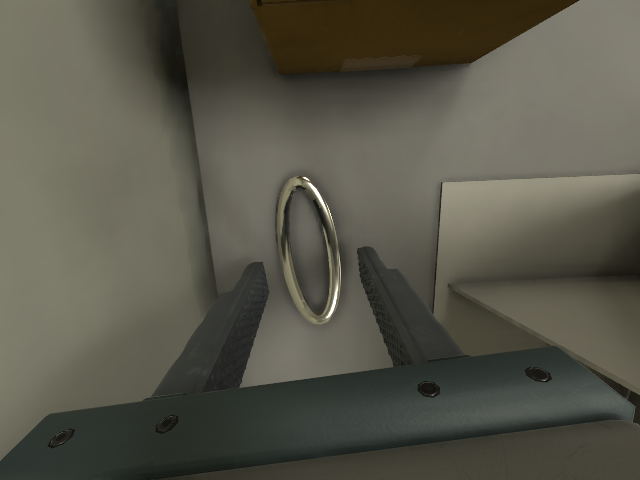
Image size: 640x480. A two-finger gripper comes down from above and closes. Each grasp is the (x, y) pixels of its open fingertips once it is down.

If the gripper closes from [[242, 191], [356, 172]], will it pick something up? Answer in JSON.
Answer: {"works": false, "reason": "slips"}

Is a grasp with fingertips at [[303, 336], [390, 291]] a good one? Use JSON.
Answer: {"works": false, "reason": "slips"}

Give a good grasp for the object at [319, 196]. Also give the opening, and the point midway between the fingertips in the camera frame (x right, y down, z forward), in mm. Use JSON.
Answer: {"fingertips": [[267, 258], [353, 250]], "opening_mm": 68, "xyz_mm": [-8, 11, 238]}

